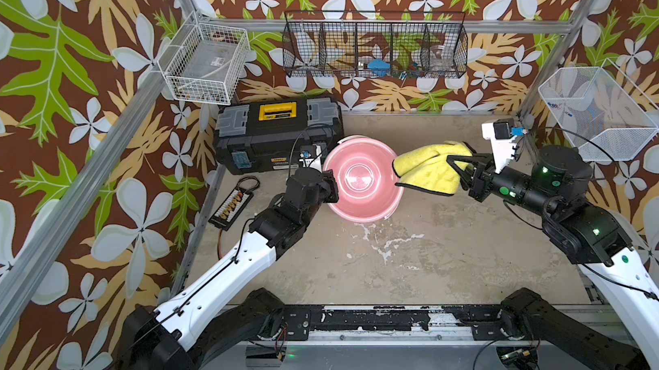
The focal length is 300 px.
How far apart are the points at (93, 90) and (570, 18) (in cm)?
128.3
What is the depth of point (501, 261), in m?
0.860
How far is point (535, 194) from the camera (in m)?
0.490
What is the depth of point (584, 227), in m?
0.429
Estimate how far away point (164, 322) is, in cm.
40.6
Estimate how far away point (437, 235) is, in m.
0.912
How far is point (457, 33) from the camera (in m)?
0.950
